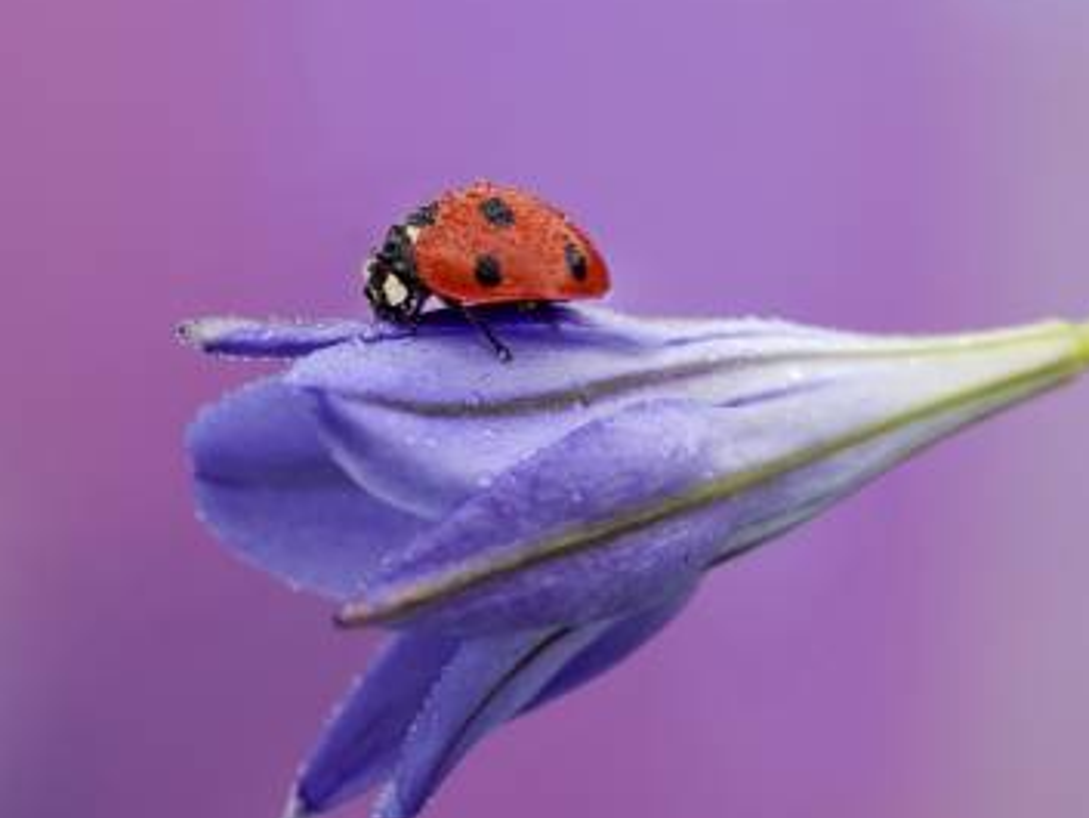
| width across the flower petal near (x=692, y=483) | 5 mm |
| the flower petal near (x=692, y=483) span | 24 mm |
